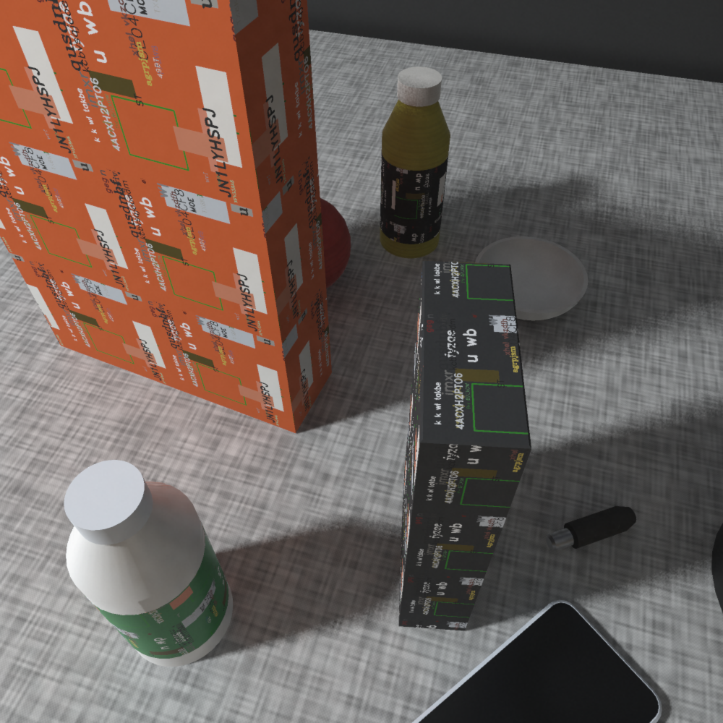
sensor-to-spot at pixel (8, 402) distance: 44.1 centimeters
farther from viewpoint the plug at pixel (592, 528) vs the spot at pixel (528, 399): the spot at pixel (528, 399)
depth reading for the bottle at pixel (146, 563): 26.0 centimeters
the box at pixel (460, 439) camera range: 20.5 centimeters
the spot at pixel (249, 596) vs the spot at pixel (103, 549) nearer: the spot at pixel (103, 549)
depth of the spot at pixel (229, 382): 41.0 centimeters
real distance the plug at pixel (592, 528) to the bottle at pixel (146, 563): 24.1 centimeters
